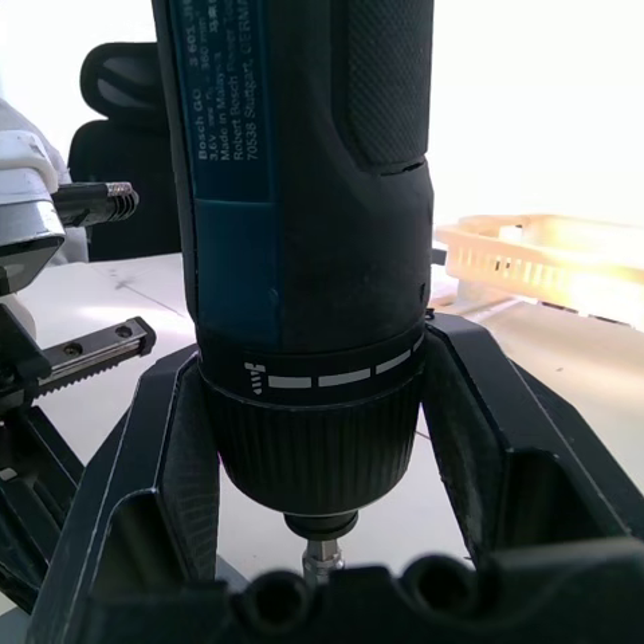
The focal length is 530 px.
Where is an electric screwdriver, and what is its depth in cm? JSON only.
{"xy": [299, 99], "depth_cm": 6.0}
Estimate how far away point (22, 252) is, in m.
0.117
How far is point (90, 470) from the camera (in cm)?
6.7
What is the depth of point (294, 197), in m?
0.064
